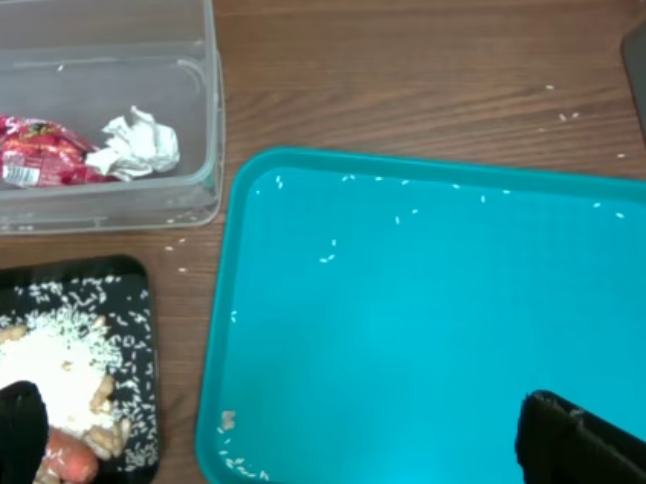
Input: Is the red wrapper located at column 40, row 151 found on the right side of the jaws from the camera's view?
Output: No.
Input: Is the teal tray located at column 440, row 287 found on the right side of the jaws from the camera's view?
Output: Yes.
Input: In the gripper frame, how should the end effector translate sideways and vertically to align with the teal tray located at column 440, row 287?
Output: Right 13.7 centimeters, down 16.2 centimeters.
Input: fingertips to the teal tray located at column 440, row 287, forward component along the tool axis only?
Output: 30.1 centimeters.
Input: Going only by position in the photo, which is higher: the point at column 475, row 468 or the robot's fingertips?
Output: The robot's fingertips.
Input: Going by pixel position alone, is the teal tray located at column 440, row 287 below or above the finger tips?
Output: Above.
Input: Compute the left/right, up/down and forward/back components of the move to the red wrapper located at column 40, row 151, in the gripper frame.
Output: Left 22.5 centimeters, down 6.0 centimeters, forward 37.2 centimeters.
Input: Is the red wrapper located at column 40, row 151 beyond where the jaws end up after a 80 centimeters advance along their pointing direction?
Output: No.
